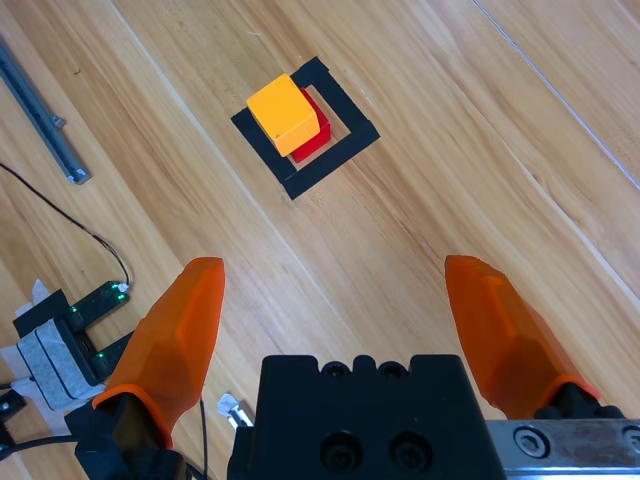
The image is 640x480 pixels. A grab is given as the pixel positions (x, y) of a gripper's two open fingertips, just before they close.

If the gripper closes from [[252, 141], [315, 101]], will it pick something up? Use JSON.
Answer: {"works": true}

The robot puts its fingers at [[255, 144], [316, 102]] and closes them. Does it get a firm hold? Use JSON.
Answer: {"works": true}

